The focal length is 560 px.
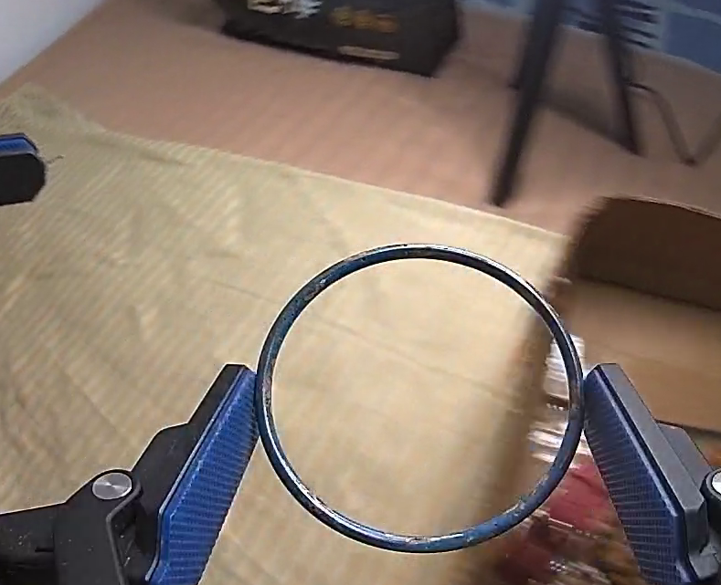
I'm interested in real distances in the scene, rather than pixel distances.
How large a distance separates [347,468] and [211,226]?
0.179 meters

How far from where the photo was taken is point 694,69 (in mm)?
412

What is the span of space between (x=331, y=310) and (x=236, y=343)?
54 mm

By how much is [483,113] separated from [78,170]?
31.8 centimetres

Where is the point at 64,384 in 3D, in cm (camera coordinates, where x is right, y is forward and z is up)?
(-17.1, 29.0, -5.7)

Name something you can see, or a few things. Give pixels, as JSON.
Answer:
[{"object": "bangle", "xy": [422, 402]}]

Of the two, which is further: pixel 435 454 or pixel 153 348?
pixel 153 348

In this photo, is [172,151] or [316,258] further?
[172,151]

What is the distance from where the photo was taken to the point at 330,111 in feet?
1.349

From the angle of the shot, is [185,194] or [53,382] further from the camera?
[185,194]

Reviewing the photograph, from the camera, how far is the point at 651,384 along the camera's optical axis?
9.79 inches

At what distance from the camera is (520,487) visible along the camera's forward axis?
233 millimetres

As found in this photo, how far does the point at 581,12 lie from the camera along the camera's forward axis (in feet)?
1.645

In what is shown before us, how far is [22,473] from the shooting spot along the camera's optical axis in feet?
0.854

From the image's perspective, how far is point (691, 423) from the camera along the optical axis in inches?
9.20

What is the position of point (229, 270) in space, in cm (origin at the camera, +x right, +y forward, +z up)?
(-7.7, 32.7, 1.2)

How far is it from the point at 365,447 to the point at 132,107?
356 mm

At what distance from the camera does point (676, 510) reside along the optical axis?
0.068m
